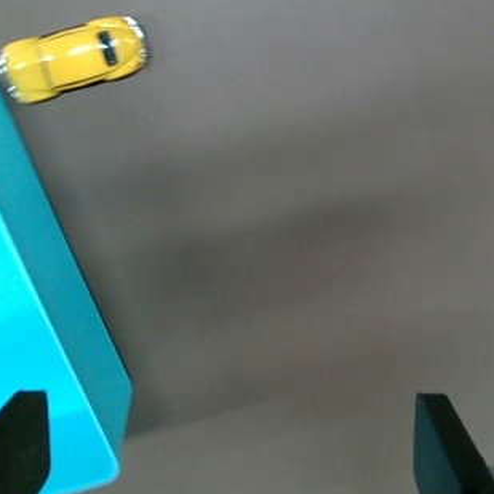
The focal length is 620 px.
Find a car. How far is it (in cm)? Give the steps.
Position in the image: (75, 58)
Opposite edges: (4, 78), (144, 40)
Span in pixels = √((144 - 4)² + (78 - 40)²) = 145 px
Actual span ≈ 11.1 cm
Distance = focal length · actual span / span in pixels = 620 · 11.1 / 145 = 47.5 cm
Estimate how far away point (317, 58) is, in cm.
49.1
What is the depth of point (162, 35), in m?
0.486
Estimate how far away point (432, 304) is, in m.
0.541
